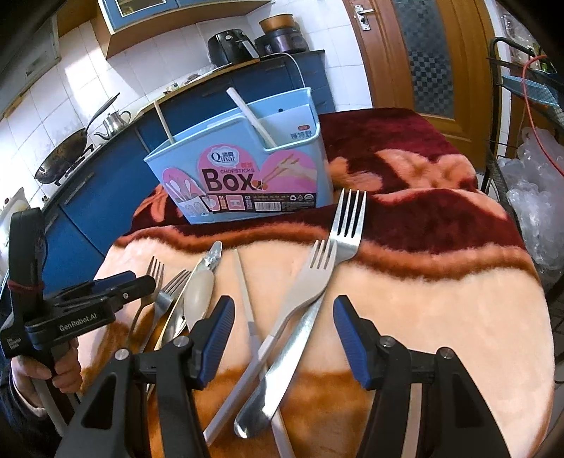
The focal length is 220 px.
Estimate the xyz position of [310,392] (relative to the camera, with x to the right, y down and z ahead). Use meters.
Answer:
(0.016, 0.084, 0.102)

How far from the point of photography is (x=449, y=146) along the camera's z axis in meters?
0.208

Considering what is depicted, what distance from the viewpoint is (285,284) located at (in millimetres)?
158

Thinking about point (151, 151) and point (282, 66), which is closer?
point (151, 151)

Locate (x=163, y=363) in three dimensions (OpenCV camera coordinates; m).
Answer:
(-0.044, 0.044, 0.062)

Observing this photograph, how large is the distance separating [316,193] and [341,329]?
133mm

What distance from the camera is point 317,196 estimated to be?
201mm

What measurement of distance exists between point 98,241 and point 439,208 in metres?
0.903

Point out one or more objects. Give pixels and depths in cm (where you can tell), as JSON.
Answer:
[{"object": "blanket-covered counter", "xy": [440, 299], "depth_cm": 10.9}, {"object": "pale plastic fork", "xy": [299, 282], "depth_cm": 14.9}, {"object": "white chopstick", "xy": [250, 116]}, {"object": "grey chopstick", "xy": [243, 282], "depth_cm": 17.0}, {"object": "blue box", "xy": [247, 176], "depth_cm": 18.9}]

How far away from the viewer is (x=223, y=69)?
0.640m

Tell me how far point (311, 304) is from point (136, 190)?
2.537 ft

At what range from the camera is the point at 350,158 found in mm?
245

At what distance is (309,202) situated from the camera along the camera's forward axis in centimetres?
20.6

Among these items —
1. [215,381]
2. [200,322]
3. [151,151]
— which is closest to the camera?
[200,322]

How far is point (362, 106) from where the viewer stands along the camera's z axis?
1181mm

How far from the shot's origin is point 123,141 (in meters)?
0.527

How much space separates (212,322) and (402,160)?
24.9 cm

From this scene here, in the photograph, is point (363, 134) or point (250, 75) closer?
point (363, 134)
